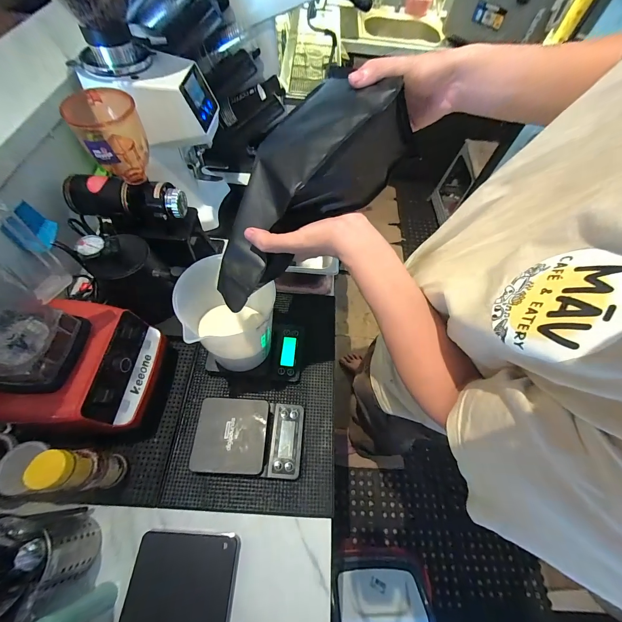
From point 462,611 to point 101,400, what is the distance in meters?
1.355

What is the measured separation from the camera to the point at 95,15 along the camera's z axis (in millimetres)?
469

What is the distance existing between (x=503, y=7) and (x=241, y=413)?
193.8cm

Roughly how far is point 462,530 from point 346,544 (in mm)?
471

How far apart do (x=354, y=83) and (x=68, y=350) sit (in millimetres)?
511

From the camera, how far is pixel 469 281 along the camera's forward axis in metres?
0.296

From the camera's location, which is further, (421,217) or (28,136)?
(421,217)

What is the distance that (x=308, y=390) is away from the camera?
2.028 ft

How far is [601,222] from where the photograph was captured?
0.612 feet

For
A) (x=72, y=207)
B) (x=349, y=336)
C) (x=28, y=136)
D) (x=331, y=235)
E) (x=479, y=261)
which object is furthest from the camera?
(x=349, y=336)

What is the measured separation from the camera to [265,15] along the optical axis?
686 mm

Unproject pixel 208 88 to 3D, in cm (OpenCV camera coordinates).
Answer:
(-22.1, -47.9, 63.5)

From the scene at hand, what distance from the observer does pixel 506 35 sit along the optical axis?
4.281 feet

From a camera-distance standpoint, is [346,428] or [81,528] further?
[346,428]

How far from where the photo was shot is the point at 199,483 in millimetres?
518

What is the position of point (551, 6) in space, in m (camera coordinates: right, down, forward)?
(0.989, -1.251, 1.210)

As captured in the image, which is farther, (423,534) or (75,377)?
(423,534)

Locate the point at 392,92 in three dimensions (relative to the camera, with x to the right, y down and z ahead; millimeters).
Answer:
(82, -220, 297)

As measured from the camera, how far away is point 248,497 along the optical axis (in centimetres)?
51.7

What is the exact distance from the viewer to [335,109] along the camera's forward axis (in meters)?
0.326

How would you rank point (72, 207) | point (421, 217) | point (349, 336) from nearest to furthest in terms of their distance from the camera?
point (72, 207), point (349, 336), point (421, 217)

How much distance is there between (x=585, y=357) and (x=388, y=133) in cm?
27.4

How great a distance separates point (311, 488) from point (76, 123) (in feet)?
2.309
